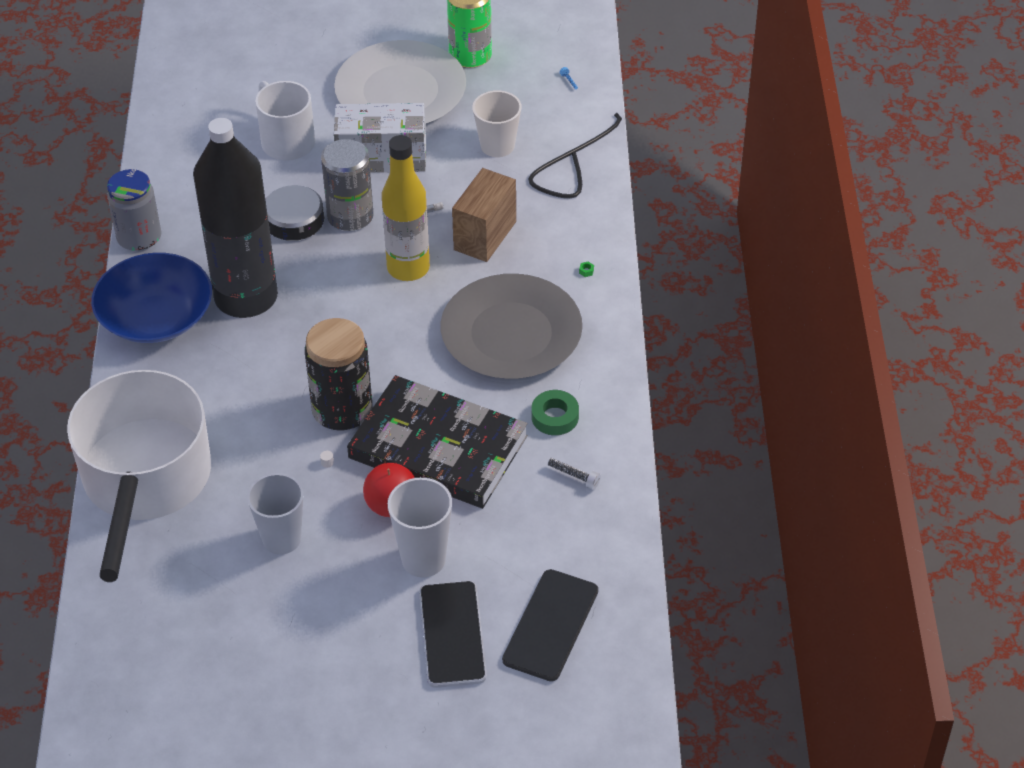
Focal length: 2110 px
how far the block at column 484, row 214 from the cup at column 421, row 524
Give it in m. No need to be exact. 0.5 meters
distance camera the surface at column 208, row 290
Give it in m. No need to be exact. 2.9 meters
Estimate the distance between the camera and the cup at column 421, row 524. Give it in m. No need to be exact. 2.6 meters
